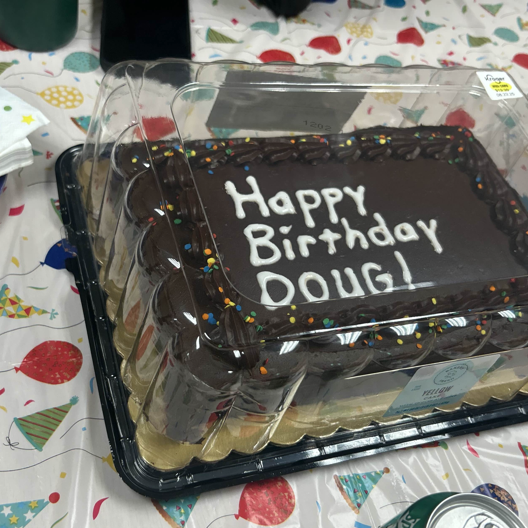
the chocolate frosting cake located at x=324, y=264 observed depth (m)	0.47
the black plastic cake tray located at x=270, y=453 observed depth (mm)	485
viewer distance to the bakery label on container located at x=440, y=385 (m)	0.49
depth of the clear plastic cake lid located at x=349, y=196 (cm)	51
